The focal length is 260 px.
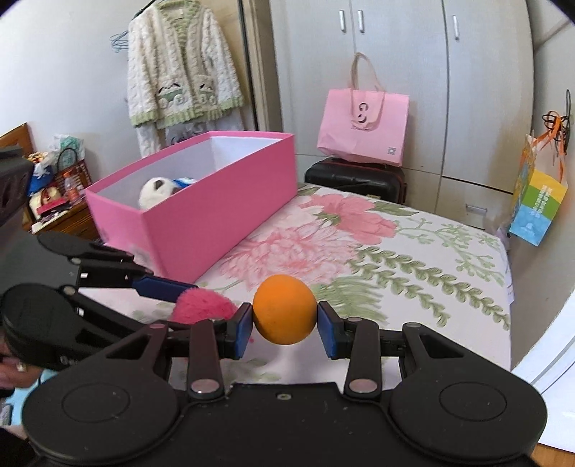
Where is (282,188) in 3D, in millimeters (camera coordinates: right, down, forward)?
(-2, -98, 420)

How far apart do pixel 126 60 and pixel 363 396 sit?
1896 mm

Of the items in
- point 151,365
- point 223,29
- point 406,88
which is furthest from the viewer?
point 223,29

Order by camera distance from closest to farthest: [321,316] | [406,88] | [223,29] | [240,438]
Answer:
[240,438] < [321,316] < [406,88] < [223,29]

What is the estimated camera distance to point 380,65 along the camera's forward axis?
76.4 cm

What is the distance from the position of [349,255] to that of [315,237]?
0.058 metres

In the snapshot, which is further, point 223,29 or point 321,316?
point 223,29

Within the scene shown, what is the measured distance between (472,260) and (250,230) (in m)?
0.310

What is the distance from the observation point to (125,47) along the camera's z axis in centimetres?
97.1

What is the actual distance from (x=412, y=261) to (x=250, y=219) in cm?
22.0

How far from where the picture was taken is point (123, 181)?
1.214ft

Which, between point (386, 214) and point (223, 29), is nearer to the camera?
point (386, 214)

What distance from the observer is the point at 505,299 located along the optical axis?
23.1 cm

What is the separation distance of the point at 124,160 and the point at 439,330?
180.6 cm

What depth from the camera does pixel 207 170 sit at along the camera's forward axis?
0.527 metres

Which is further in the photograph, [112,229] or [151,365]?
[112,229]

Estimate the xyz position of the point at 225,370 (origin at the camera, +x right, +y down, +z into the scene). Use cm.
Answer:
(-4.9, 10.2, 20.6)

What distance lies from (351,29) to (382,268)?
0.951 meters

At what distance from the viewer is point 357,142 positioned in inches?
33.78

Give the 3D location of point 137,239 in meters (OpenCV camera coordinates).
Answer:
(-0.154, -0.011, 0.253)

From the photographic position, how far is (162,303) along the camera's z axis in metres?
0.276

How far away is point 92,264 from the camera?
0.155 meters

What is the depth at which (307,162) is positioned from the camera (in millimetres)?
1169
